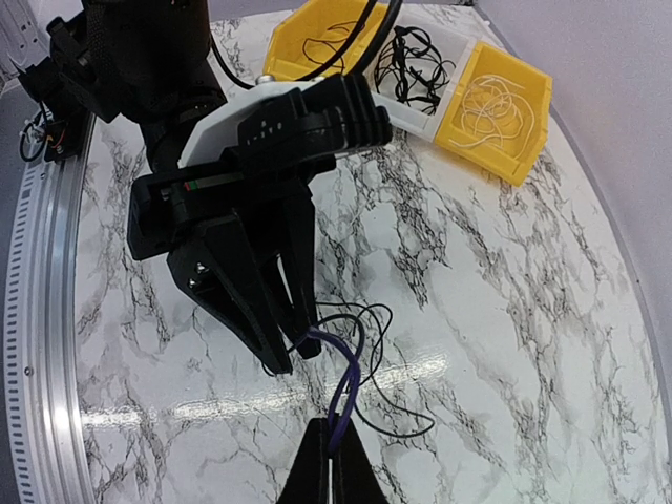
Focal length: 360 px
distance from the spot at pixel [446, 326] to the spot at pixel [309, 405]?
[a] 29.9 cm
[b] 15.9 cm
[b]
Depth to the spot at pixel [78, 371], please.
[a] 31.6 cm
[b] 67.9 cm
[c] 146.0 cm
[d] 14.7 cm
[a]
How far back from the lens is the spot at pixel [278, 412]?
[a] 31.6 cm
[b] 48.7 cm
[a]
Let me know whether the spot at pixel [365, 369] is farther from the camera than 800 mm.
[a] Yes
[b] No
[b]
